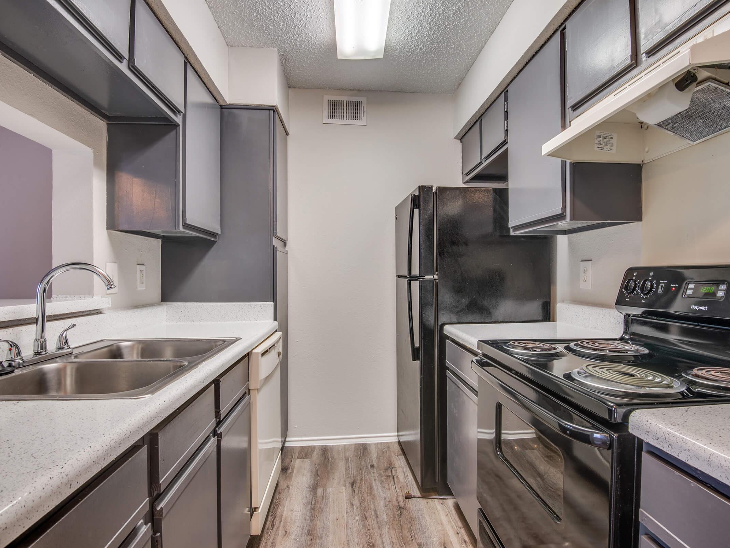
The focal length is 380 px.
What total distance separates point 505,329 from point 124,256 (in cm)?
186

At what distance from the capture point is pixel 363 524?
1812 millimetres

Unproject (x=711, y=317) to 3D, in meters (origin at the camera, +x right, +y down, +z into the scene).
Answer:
(0.99, 0.13, 1.03)

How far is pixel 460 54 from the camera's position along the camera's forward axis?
225cm

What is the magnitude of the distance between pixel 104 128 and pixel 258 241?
2.82 ft

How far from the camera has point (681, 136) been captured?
3.83ft

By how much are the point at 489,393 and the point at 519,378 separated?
0.21 metres

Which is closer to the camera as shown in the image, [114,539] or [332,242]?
[114,539]

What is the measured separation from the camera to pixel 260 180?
224cm

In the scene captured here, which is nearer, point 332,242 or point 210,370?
point 210,370

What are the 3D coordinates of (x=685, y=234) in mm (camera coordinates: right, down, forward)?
(1112, -137, 1254)

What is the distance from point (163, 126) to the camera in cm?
170

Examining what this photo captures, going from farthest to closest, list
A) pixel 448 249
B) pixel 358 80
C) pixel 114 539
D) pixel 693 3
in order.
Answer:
pixel 358 80 → pixel 448 249 → pixel 693 3 → pixel 114 539

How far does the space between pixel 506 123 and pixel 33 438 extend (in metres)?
2.12

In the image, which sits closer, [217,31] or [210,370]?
[210,370]

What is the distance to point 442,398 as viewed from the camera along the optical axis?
1984 mm

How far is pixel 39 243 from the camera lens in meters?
1.56

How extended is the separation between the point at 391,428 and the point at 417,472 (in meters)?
0.65

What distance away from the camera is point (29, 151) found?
1.53m

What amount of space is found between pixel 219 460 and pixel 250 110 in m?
1.87

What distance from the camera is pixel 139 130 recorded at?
5.59 ft

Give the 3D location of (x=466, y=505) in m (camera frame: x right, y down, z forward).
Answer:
(0.45, 1.02, 1.65)

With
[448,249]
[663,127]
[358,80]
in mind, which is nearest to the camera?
[663,127]
